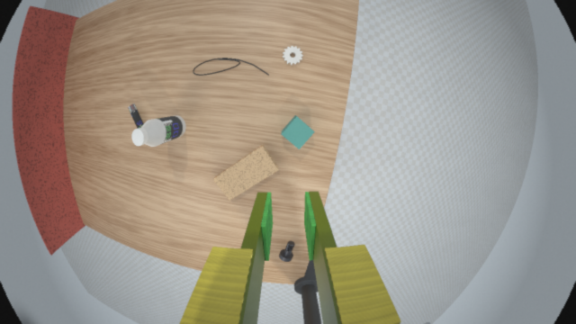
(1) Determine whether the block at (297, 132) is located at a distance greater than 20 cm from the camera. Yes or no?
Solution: Yes
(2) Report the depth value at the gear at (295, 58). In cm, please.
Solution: 35.8 cm
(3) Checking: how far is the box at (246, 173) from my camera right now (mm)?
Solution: 413 mm
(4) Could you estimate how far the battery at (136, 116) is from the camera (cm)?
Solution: 36.6 cm
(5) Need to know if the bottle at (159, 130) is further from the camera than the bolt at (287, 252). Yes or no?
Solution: No
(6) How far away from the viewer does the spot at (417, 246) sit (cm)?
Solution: 167.0 cm
